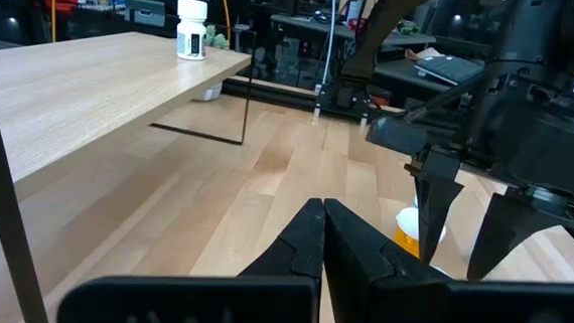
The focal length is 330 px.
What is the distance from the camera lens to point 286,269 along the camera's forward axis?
0.202 ft

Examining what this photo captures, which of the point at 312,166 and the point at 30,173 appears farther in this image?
the point at 312,166

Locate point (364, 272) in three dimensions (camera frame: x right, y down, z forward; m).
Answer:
(0.014, 0.021, 0.061)

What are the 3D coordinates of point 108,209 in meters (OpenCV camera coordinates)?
(-0.209, 0.057, 0.384)

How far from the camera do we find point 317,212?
0.091 m

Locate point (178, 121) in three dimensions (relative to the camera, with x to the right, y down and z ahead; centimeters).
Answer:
(-20.6, -7.7, 62.4)

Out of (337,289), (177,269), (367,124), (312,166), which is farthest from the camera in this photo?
(367,124)

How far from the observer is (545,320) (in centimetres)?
3.5

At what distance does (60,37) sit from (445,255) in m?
2.456

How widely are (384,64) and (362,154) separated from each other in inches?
21.59

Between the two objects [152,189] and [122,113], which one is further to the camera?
[152,189]

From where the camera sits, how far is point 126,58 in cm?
36.8

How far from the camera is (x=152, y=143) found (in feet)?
1.740

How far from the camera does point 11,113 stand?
0.705ft

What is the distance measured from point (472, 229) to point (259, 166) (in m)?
0.323

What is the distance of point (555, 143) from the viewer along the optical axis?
7.31 inches

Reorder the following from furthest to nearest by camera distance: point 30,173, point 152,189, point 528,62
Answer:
point 152,189, point 528,62, point 30,173

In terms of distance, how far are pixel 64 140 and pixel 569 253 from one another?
584 mm

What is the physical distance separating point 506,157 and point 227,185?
340mm

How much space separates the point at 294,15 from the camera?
1263 mm

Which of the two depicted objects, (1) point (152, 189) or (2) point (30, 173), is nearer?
(2) point (30, 173)

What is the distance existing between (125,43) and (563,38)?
454 millimetres

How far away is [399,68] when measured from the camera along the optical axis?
1003mm
